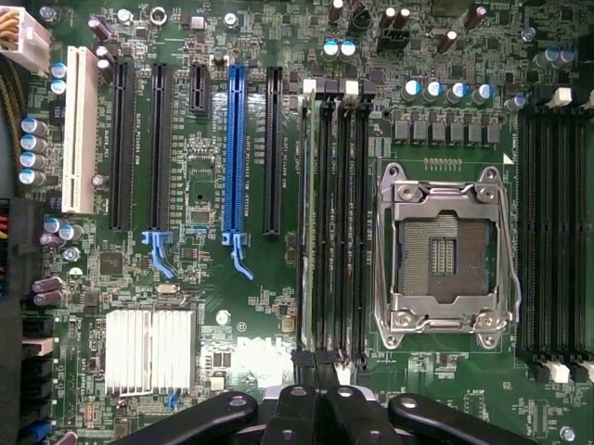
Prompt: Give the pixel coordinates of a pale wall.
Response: No pale wall in this image.

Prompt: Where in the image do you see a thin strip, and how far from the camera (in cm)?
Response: [325, 213], 20.2 cm

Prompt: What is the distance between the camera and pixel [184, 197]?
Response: 20.1 cm.

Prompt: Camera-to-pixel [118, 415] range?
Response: 19.7 cm.

